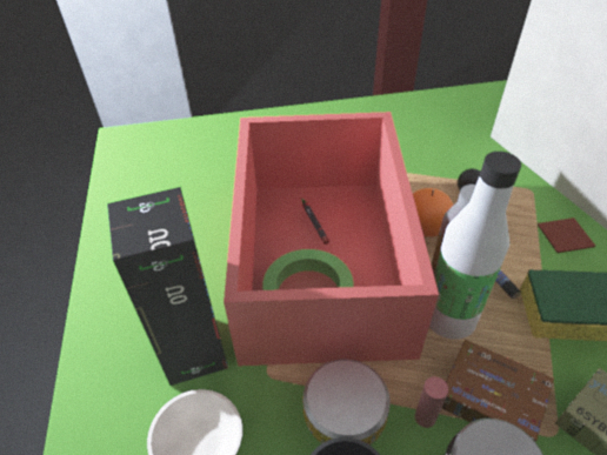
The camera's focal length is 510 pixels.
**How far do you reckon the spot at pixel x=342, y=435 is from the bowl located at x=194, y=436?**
149 millimetres

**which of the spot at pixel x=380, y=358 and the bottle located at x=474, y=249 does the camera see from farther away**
the spot at pixel x=380, y=358

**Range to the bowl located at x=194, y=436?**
502 millimetres

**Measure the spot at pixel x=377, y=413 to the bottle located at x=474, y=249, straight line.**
180 millimetres

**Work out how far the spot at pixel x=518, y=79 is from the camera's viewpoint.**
746 millimetres

